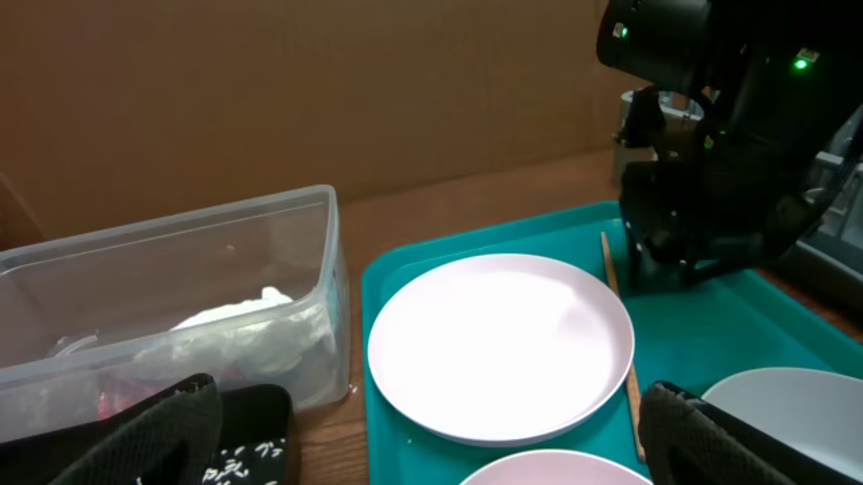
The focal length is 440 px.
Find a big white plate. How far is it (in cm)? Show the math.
Pixel: (502, 338)
Endpoints: (368, 350), (633, 350)
Size in the image = 633 - 368 = 265 px
True size ~ 18.0 cm
Depth = focal length * true size / size in the image = 440 * 18.0 / 265 = 29.9 cm
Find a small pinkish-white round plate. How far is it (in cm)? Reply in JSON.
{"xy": [534, 465], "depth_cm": 20.1}
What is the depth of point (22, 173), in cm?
56.5
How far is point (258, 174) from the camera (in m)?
0.590
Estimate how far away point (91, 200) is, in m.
0.589
